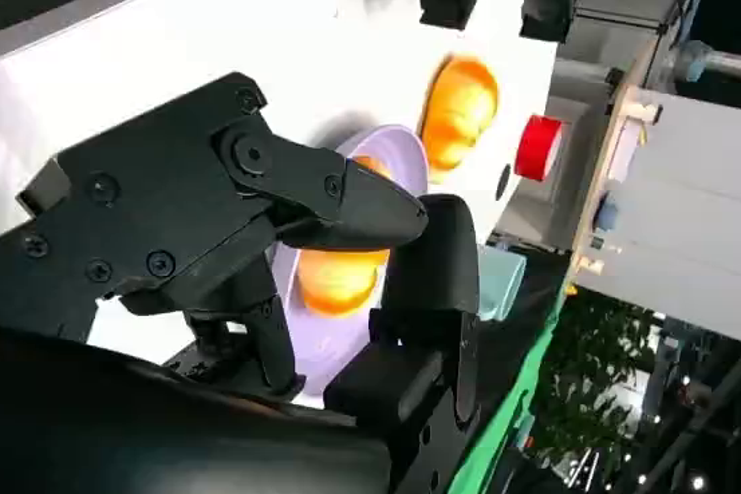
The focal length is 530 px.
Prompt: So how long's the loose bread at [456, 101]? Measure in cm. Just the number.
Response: 9.7

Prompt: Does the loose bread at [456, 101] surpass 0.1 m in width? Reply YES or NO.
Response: NO.

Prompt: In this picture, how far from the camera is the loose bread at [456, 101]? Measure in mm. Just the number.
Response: 419

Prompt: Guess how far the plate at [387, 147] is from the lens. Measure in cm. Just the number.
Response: 36.1

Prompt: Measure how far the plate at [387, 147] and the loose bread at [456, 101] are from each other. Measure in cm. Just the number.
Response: 9.8

